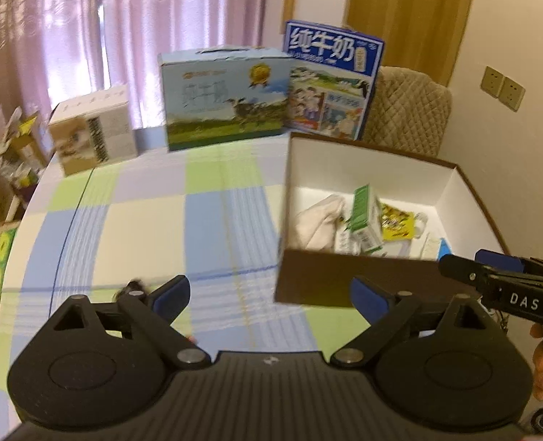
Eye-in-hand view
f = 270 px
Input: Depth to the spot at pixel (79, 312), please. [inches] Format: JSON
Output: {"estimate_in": 2.9}
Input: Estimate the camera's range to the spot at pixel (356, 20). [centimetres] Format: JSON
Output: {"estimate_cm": 54.3}
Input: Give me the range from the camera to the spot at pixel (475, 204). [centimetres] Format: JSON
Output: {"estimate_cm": 37.8}
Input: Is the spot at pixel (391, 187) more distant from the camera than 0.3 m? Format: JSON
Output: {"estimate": true}
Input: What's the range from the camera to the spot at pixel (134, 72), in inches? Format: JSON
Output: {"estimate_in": 45.4}
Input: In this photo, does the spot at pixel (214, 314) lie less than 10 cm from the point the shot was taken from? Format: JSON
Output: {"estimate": false}
